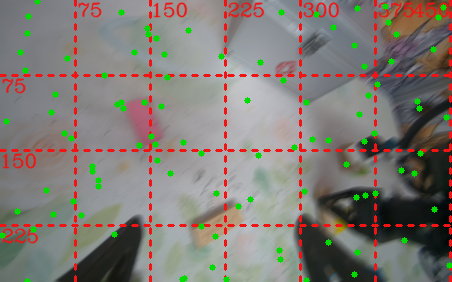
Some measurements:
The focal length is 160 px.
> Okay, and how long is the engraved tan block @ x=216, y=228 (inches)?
2.9
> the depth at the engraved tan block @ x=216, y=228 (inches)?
8.8
